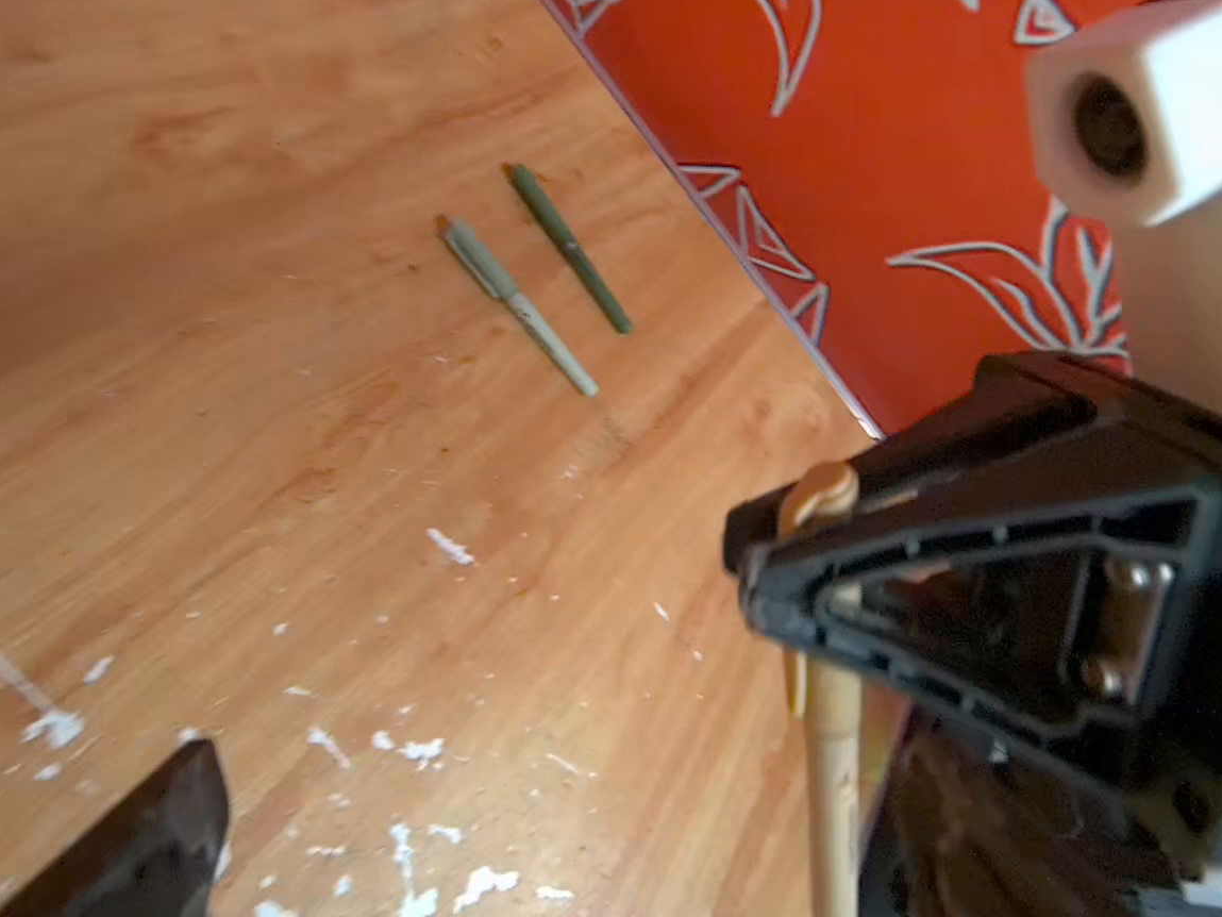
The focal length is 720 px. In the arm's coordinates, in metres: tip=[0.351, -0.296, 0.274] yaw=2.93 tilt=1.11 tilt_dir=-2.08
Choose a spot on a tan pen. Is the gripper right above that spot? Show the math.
Tan pen: at (833, 781)
Spot straight below the gripper: (225, 828)
Gap right in the picture ~ 0.089 m
Gap up in the picture ~ 0.004 m
Picture right, in the arm's axes = (cos(yaw), sin(yaw)) = (cos(2.93), sin(2.93)) = (-0.978, 0.210)
Picture up, in the arm's axes = (-sin(yaw), cos(yaw)) = (-0.210, -0.978)
Move = gap right * picture right + gap up * picture up = 0.089 * (-0.978, 0.210) + 0.004 * (-0.210, -0.978) = (-0.088, 0.015) m
Target = tip + move = (0.351, -0.296) + (-0.088, 0.015) = (0.263, -0.281) m
Length of the move = sqrt((-0.088)**2 + 0.015**2) = 0.089 m
Lined up (within 0.02 m)? 0.089 >= 0.02, so no
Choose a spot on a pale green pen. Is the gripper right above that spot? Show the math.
Pale green pen: at (522, 307)
Spot straight below the gripper: (225, 828)
Gap right in the picture ~ 0.119 m
Gap up in the picture ~ 0.270 m
Picture right, in the arm's axes = (cos(yaw), sin(yaw)) = (cos(2.93), sin(2.93)) = (-0.978, 0.210)
Picture up, in the arm's axes = (-sin(yaw), cos(yaw)) = (-0.210, -0.978)
Move = gap right * picture right + gap up * picture up = 0.119 * (-0.978, 0.210) + 0.270 * (-0.210, -0.978) = (-0.173, -0.239) m
Target = tip + move = (0.351, -0.296) + (-0.173, -0.239) = (0.178, -0.535) m
Length of the move = sqrt((-0.173)**2 + (-0.239)**2) = 0.295 m
Lined up (within 0.02 m)? 0.295 >= 0.02, so no
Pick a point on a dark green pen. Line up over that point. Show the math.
Dark green pen: at (567, 250)
Spot straight below the gripper: (225, 828)
Gap right in the picture ~ 0.154 m
Gap up in the picture ~ 0.332 m
Picture right, in the arm's axes = (cos(yaw), sin(yaw)) = (cos(2.93), sin(2.93)) = (-0.978, 0.210)
Picture up, in the arm's axes = (-sin(yaw), cos(yaw)) = (-0.210, -0.978)
Move = gap right * picture right + gap up * picture up = 0.154 * (-0.978, 0.210) + 0.332 * (-0.210, -0.978) = (-0.220, -0.292) m
Target = tip + move = (0.351, -0.296) + (-0.220, -0.292) = (0.131, -0.588) m
Length of the move = sqrt((-0.220)**2 + (-0.292)**2) = 0.366 m
Lined up to begin with (within 0.02 m)? 0.366 >= 0.02, so no
